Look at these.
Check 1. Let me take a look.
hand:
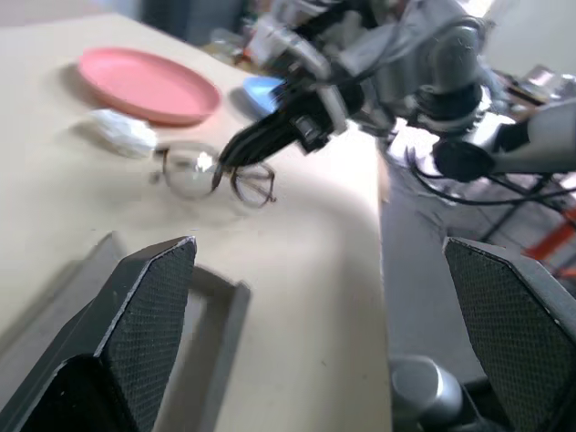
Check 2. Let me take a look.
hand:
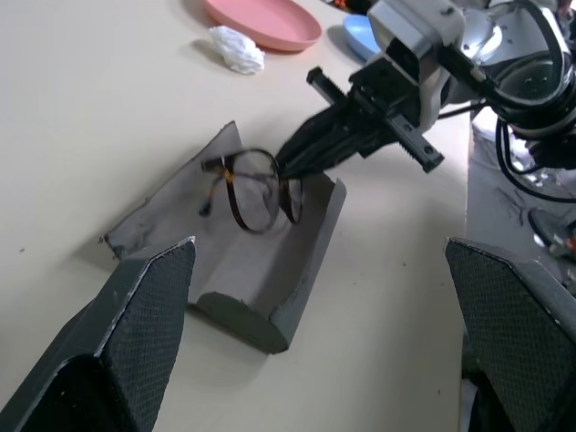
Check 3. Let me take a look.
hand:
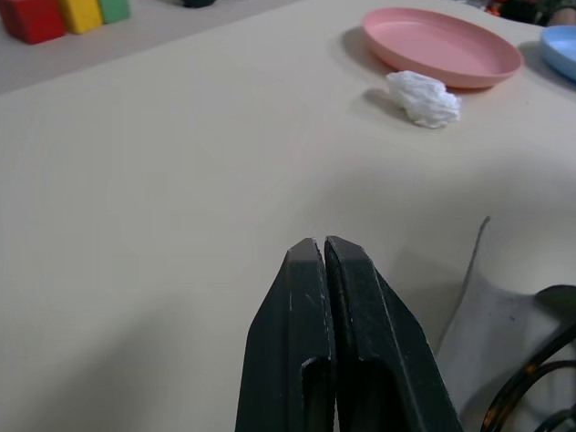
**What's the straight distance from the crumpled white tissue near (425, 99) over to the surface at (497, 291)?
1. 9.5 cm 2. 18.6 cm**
2. 18.6 cm

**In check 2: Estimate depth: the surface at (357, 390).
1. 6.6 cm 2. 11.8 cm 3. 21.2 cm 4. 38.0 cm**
3. 21.2 cm

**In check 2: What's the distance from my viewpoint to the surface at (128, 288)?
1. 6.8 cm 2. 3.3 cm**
1. 6.8 cm

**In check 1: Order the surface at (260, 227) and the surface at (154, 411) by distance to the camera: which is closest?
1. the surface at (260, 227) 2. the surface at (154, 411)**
2. the surface at (154, 411)

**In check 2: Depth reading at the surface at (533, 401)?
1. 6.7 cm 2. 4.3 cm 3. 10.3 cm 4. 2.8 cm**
1. 6.7 cm

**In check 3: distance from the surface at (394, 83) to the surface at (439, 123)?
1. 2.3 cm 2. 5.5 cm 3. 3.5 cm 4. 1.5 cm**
2. 5.5 cm

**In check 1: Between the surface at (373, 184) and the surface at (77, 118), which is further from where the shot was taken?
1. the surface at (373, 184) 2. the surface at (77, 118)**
1. the surface at (373, 184)

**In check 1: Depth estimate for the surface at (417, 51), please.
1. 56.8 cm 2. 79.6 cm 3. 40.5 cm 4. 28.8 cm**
4. 28.8 cm

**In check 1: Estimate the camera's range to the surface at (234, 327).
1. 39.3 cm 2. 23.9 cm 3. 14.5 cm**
2. 23.9 cm

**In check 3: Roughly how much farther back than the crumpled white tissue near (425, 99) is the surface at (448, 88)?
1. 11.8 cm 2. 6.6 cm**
2. 6.6 cm

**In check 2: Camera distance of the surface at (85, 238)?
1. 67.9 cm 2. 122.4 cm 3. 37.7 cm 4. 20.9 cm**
4. 20.9 cm

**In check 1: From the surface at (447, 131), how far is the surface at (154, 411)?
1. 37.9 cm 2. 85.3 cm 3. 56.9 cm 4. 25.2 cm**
1. 37.9 cm

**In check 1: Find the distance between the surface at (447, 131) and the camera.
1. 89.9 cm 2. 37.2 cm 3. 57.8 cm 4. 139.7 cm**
2. 37.2 cm

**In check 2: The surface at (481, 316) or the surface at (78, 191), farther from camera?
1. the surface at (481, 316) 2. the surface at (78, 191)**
2. the surface at (78, 191)

